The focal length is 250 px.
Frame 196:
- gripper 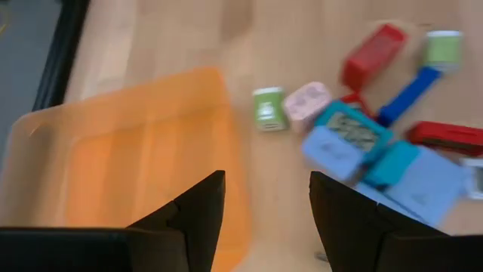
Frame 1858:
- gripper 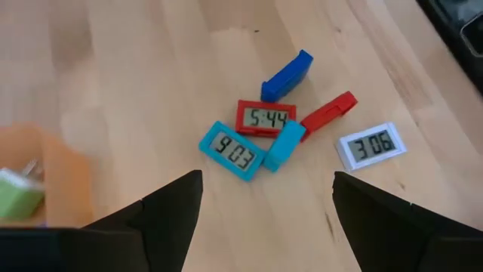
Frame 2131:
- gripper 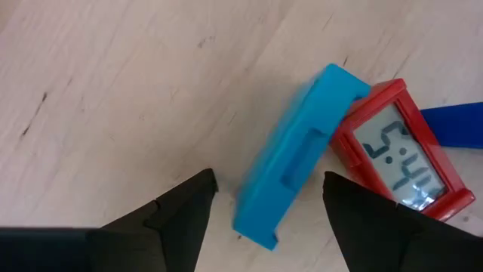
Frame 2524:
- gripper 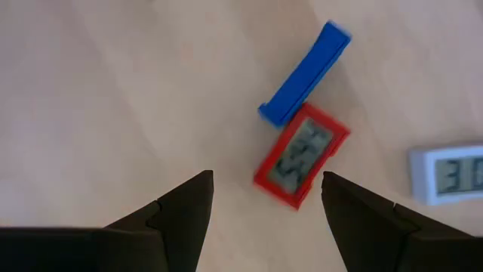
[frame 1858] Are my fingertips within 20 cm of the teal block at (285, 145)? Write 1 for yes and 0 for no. 1
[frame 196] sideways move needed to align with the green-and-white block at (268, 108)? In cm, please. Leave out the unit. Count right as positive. 1.5
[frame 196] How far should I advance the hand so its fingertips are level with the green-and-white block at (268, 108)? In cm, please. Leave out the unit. 15.2
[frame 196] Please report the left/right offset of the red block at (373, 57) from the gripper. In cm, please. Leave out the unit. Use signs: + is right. 11.7
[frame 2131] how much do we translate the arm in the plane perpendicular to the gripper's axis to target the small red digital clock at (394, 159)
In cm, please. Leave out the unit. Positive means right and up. (5.1, 1.4)
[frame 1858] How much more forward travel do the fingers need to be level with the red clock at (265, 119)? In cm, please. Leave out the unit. 15.2
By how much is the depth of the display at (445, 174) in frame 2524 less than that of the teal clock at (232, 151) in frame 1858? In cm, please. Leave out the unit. 9.4
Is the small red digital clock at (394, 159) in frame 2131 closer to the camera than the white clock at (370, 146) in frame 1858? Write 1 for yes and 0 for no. 1
